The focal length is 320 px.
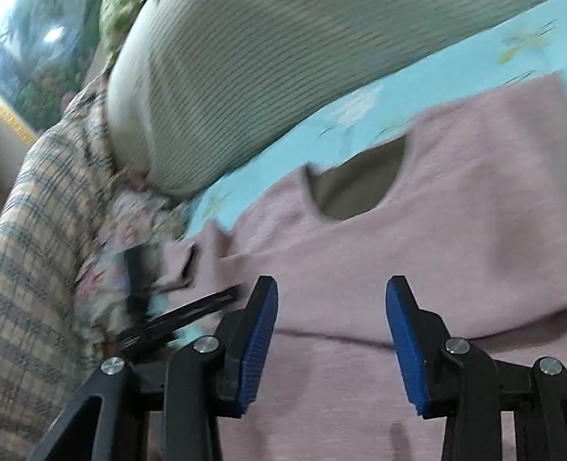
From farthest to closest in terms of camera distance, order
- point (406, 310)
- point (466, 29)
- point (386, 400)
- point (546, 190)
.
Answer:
point (466, 29), point (386, 400), point (546, 190), point (406, 310)

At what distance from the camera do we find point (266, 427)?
25.8 cm

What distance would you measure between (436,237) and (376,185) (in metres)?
0.105

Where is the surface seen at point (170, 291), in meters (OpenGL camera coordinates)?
(-0.229, -0.123, -0.617)

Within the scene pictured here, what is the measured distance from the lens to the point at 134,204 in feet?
2.438

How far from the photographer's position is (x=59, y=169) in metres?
0.676

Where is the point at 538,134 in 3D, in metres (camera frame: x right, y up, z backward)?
(0.196, 0.072, -0.185)

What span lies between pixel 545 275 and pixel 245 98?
482 mm

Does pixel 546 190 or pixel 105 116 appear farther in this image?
pixel 105 116

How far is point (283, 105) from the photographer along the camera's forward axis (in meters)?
0.492

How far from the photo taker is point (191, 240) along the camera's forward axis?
0.615m

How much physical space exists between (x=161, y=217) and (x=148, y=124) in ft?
0.800

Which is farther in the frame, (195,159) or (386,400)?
(195,159)

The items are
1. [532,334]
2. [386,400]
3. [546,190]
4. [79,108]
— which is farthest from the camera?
[79,108]

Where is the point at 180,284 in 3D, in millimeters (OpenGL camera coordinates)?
(-190, -101, -573)

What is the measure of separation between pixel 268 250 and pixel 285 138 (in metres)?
0.204

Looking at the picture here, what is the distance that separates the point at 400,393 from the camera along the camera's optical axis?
20.3 cm

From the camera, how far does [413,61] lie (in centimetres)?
36.5

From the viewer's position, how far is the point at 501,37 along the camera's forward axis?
0.258 metres

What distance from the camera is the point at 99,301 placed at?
0.656 metres

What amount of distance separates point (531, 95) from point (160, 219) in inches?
30.05

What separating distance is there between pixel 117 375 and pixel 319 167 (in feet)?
1.263

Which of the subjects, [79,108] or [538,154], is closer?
[538,154]
